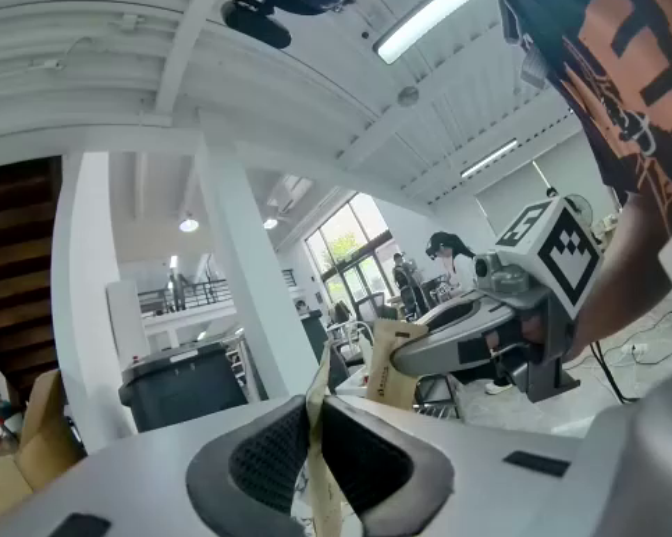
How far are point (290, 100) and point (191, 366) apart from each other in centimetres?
195.4

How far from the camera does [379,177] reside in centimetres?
311.4

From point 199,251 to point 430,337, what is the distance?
22.536 feet

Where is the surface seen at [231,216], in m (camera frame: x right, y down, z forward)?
(-0.509, -0.268, 0.956)

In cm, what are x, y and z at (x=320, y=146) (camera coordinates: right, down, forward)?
(-13.9, -129.0, 208.3)

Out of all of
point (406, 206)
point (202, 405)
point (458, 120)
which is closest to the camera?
point (202, 405)

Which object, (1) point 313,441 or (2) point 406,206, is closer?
(1) point 313,441

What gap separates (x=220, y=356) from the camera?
0.896 metres

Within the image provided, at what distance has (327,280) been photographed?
6.158 meters

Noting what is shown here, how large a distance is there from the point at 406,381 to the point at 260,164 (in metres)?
1.933

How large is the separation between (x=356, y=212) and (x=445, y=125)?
132.54 inches

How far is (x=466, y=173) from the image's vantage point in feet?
12.094

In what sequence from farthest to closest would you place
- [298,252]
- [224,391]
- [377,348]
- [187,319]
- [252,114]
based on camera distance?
1. [298,252]
2. [187,319]
3. [252,114]
4. [224,391]
5. [377,348]

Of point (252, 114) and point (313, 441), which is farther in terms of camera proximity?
point (252, 114)

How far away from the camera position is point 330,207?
18.463 feet

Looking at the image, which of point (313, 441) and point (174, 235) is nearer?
point (313, 441)

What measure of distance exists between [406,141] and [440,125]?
1.679 feet

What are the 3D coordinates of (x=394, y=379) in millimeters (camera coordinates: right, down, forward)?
(51, 91, 160)

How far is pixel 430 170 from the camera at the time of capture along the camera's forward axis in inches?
137.39

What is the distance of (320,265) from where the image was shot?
6196mm

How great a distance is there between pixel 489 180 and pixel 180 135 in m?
5.539

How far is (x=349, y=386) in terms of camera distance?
123.6 cm

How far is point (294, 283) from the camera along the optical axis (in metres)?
6.214
